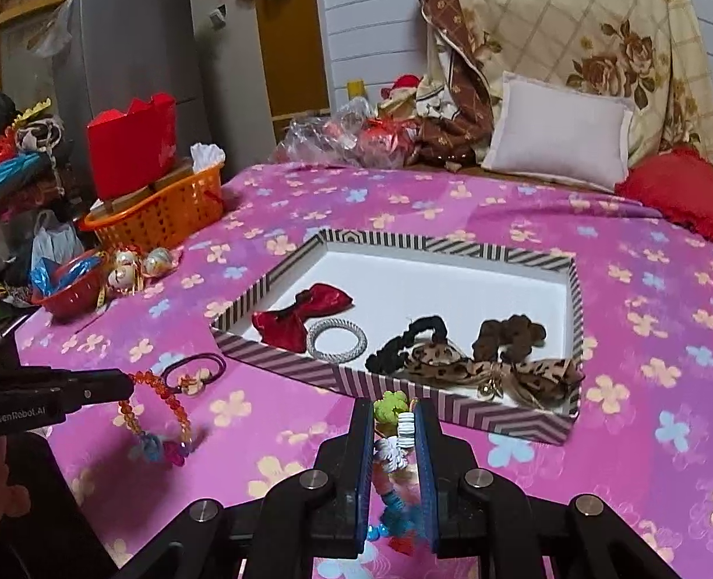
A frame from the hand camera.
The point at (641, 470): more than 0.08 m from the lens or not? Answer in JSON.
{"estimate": true}

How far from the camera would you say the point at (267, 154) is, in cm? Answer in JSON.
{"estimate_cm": 164.7}

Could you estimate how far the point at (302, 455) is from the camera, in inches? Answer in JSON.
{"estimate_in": 9.6}

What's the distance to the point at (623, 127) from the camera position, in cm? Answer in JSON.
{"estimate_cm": 75.6}

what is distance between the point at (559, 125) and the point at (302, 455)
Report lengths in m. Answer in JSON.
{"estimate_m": 1.016}

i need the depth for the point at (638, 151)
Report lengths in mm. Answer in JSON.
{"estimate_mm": 747}

